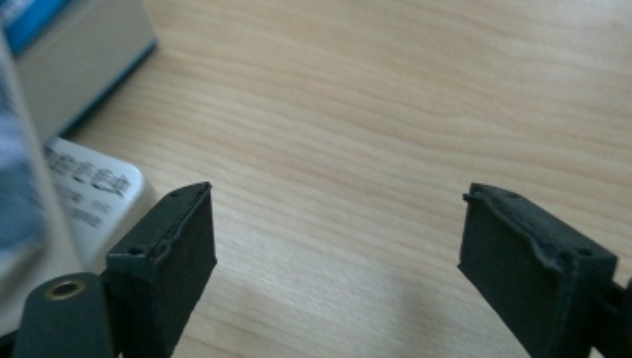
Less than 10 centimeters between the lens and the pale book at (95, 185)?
No

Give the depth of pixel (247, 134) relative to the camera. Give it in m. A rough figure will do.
0.16 meters

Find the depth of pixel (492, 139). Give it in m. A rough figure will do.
0.16 meters

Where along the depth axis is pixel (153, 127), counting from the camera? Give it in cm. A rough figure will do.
16 centimeters

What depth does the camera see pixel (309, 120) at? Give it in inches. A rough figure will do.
6 inches

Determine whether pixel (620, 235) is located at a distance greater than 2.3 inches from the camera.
Yes

